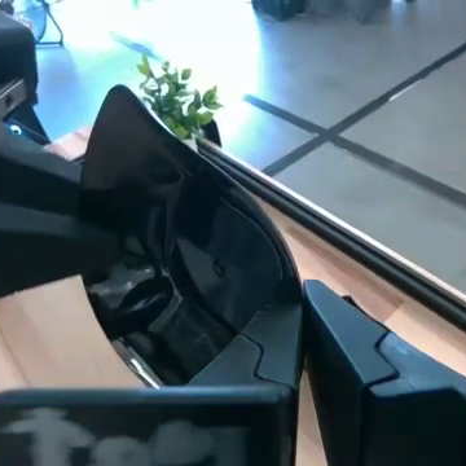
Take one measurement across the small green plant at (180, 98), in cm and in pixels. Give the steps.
Physical span ≈ 11.1 cm
Opposite edges: (139, 66), (209, 121)
Span in pixels = √((209 - 139)² + (121 - 66)²) = 89 px
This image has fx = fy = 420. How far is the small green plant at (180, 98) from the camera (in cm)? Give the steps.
Depth = focal length · physical span / span in pixels = 420 · 11.1 / 89 = 52.4 cm
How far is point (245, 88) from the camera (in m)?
2.650
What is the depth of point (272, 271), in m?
0.110
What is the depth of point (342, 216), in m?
1.775
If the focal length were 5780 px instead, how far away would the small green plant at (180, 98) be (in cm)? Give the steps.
Depth = focal length · physical span / span in pixels = 5780 · 11.1 / 89 = 720.9 cm
